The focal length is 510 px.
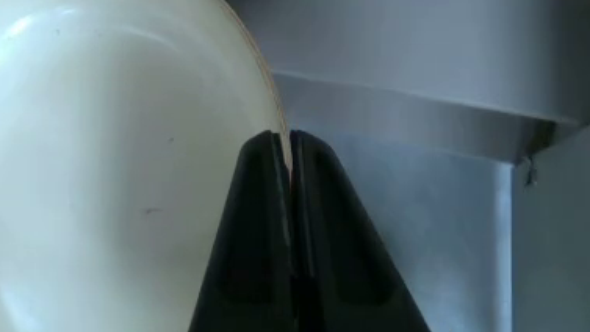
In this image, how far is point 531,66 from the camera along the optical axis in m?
0.54

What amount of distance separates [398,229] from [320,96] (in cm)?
29.1

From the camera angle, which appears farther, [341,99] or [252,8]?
[341,99]

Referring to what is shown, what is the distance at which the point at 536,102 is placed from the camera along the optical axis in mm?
533

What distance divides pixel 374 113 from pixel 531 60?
0.31 m

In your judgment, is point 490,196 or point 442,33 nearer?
point 442,33

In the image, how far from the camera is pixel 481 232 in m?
0.92

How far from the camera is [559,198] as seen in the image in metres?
0.58

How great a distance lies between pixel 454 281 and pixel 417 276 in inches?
2.48

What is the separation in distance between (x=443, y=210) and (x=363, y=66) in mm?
459

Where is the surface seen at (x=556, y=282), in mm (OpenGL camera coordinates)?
(276, -124, -569)

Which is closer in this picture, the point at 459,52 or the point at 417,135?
the point at 459,52

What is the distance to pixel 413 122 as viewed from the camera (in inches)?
32.21

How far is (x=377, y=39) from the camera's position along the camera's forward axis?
0.57 meters

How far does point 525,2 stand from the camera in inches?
21.73

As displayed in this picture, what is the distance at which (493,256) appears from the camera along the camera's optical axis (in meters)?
0.92

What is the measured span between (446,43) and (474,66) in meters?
0.04

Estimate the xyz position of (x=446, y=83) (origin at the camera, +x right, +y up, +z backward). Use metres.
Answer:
(0.157, 0.086, -0.550)

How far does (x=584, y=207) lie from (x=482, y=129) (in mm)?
304

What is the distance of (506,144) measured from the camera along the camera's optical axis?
78.8cm

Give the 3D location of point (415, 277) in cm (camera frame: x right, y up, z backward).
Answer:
(21.2, -20.0, -93.5)
